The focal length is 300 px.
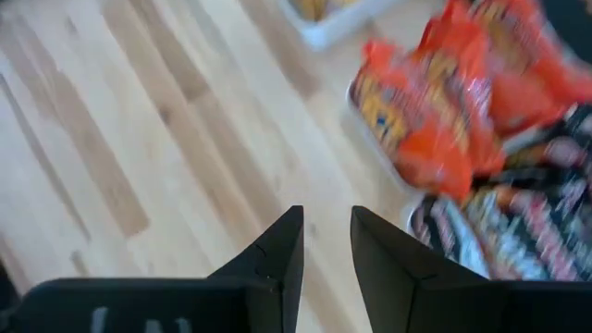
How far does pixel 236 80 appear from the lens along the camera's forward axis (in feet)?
1.320

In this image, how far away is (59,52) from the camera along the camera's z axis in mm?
432

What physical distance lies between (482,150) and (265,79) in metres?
0.267

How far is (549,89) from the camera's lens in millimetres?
265

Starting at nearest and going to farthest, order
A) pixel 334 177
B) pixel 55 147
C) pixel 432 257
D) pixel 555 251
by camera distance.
pixel 432 257, pixel 555 251, pixel 334 177, pixel 55 147

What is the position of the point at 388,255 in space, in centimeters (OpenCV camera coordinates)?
(2.1, 2.1, 7.0)

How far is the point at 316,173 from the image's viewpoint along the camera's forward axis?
38.8 cm

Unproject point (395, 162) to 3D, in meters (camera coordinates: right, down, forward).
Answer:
(0.093, -0.005, 0.287)

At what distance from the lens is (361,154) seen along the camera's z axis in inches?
15.04

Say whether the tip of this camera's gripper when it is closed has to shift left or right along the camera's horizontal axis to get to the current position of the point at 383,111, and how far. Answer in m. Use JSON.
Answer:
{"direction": "right", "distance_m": 0.065}

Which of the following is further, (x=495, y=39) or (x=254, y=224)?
(x=254, y=224)

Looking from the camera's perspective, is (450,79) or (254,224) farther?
(254,224)

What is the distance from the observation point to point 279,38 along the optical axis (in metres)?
0.396

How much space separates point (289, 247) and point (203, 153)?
0.359 metres

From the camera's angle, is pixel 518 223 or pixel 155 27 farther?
pixel 155 27

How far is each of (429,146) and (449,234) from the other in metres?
0.084

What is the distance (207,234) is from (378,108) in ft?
0.908

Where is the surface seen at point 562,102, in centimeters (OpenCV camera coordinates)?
(23.5, -5.8, 26.3)

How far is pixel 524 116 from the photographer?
270 mm

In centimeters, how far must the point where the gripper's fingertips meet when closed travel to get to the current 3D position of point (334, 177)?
27.9

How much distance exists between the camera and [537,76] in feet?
0.878

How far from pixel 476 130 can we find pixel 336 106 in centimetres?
17.3

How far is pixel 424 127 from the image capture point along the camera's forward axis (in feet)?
0.804

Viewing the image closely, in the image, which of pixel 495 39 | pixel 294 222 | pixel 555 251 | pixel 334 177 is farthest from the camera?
pixel 334 177

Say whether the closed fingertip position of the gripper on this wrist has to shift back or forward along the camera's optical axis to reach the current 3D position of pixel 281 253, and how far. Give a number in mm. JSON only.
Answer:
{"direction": "back", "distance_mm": 41}

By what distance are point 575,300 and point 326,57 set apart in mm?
389

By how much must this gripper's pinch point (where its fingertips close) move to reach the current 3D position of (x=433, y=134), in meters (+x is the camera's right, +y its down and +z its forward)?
(0.098, -0.045, 0.131)
